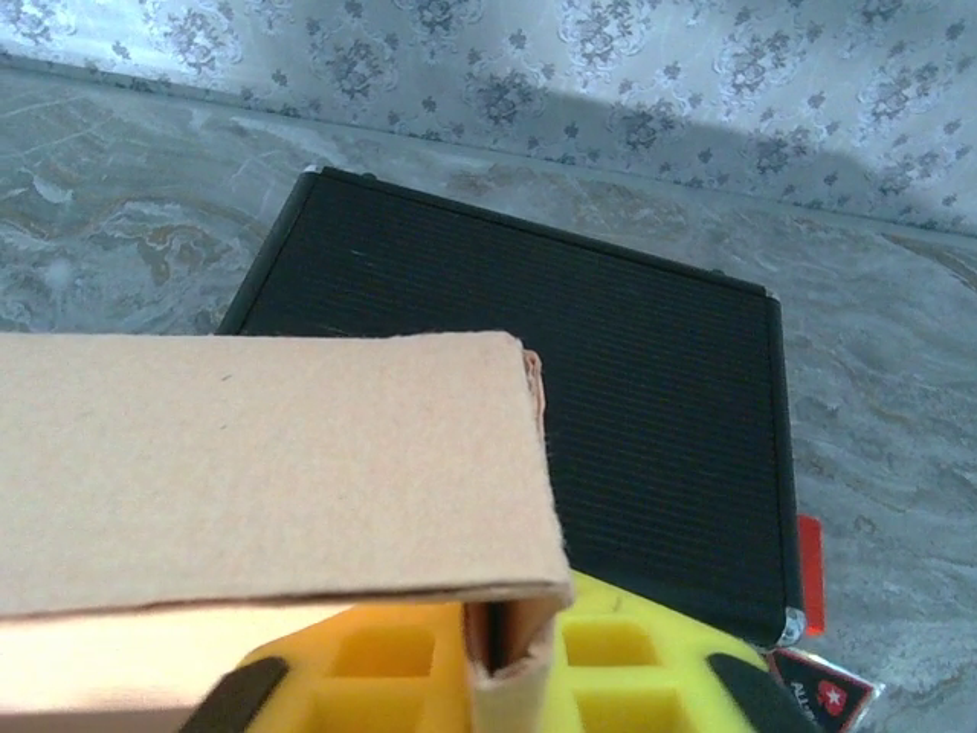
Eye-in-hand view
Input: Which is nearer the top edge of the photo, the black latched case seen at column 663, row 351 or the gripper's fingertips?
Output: The black latched case seen at column 663, row 351
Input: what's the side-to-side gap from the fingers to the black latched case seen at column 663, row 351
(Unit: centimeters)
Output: Right: 9.3 centimeters
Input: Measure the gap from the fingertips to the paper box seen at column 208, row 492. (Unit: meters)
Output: 0.048 meters
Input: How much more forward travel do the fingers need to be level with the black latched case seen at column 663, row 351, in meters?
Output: 0.224 meters
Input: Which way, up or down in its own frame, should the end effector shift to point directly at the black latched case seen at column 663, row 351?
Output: Down
